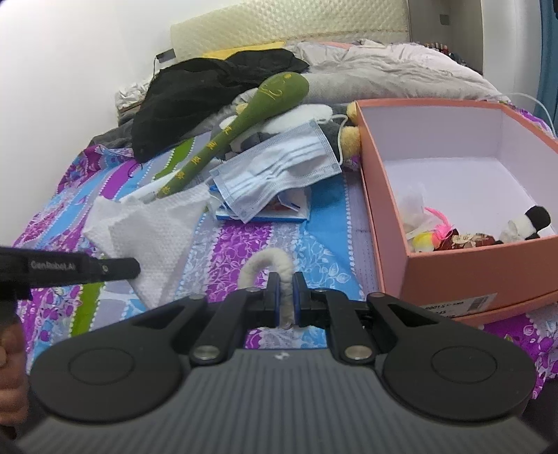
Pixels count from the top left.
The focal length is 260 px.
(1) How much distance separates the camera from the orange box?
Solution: Estimated at 38 cm.
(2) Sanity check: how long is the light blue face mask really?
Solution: Roughly 17 cm at its longest.
